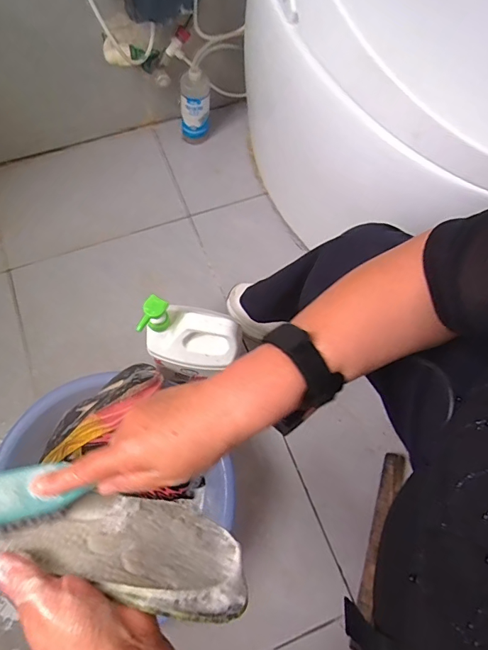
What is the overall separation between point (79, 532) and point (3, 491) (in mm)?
65

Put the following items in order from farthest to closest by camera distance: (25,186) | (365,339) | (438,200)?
(25,186) → (438,200) → (365,339)

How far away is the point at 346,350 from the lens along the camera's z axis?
32.0 cm

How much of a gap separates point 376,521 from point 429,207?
1.666 ft

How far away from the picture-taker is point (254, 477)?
0.76m

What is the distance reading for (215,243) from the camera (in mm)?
918

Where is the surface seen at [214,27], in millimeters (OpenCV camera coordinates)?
(-71, -698, 1003)

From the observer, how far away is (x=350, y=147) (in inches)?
23.85

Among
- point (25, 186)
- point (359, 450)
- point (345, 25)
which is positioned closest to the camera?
point (345, 25)

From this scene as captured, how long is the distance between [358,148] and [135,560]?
551mm

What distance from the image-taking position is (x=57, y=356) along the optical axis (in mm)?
804

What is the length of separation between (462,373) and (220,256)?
65.3 cm

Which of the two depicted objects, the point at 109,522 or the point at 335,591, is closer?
the point at 109,522

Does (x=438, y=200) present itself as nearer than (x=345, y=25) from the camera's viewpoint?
No

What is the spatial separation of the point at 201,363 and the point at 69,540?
0.33 m

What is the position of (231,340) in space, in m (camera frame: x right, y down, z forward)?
(-0.019, 0.022, 0.610)

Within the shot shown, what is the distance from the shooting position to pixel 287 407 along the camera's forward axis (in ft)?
1.02

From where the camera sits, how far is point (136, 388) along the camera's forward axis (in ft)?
1.96

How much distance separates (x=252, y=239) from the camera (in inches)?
36.58

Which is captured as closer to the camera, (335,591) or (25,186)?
(335,591)

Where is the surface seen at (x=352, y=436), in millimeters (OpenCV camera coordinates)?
(198, 207, 809)

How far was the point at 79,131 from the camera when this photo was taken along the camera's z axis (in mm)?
935

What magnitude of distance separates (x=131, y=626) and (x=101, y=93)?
91.7 cm
